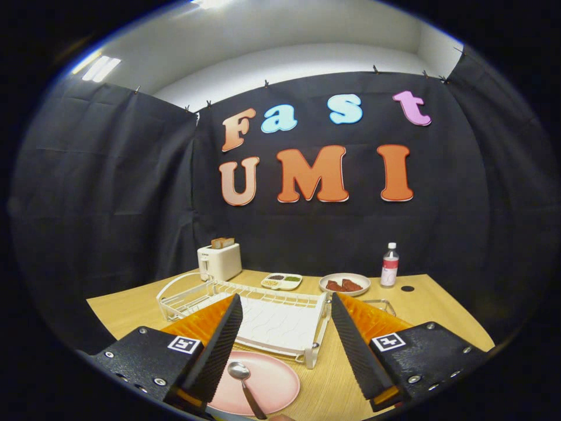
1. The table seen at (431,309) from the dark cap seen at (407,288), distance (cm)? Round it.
About 17 cm, straight-line.
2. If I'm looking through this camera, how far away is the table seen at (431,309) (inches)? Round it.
The table seen at (431,309) sits about 13 in away.
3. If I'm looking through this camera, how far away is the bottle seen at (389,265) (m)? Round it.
Around 0.56 m.
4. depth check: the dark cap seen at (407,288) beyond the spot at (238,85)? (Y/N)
N
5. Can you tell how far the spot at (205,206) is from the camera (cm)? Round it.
117 cm or so.
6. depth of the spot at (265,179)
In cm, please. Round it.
That's 100 cm.
